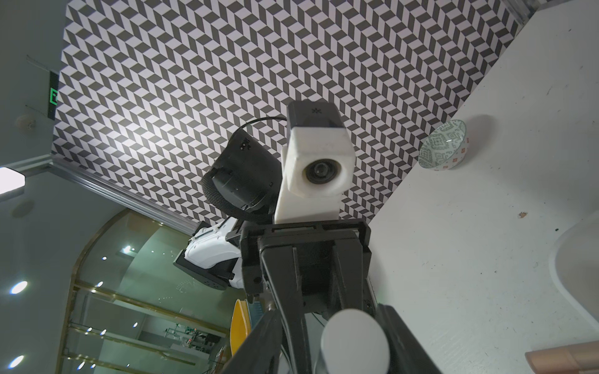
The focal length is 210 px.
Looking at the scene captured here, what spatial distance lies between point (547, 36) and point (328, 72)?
1.486ft

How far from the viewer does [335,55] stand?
20.55 inches

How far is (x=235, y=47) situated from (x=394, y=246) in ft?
1.964

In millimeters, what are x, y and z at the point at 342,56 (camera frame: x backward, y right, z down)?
(-524, 68, -327)

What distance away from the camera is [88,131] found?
578mm

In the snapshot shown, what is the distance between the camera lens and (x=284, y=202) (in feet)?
0.490

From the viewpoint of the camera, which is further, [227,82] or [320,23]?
[227,82]

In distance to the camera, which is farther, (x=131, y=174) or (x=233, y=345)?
(x=233, y=345)

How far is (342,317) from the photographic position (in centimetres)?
7.4

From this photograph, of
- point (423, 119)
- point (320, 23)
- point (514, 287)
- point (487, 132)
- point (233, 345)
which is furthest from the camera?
point (233, 345)

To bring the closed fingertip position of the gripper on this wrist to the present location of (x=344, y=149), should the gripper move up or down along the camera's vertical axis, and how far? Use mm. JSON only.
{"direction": "up", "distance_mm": 74}

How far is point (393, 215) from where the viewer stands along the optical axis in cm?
57.5

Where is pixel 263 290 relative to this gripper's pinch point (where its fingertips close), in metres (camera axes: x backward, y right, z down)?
(-0.058, -0.043, 0.014)

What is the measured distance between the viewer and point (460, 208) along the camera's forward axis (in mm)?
410

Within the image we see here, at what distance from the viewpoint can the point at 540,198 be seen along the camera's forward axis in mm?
308

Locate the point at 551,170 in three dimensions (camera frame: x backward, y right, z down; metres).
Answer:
(-0.312, 0.354, -0.037)

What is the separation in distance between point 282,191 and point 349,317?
8.8 centimetres

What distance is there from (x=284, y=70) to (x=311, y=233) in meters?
0.504

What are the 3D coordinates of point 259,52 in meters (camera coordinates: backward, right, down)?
(-0.513, -0.137, -0.329)

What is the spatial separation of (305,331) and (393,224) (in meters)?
0.502

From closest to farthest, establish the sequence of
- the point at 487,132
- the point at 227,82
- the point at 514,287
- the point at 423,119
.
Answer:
the point at 514,287 → the point at 487,132 → the point at 227,82 → the point at 423,119

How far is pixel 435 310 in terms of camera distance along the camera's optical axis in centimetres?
36.2

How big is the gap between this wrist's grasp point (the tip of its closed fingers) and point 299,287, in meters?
0.031

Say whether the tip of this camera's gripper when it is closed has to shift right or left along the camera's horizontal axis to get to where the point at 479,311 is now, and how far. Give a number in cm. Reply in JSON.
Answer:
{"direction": "right", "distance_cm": 23.6}

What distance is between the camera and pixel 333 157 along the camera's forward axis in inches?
4.44

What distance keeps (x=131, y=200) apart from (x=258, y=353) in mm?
807

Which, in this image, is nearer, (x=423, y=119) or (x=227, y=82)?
(x=227, y=82)
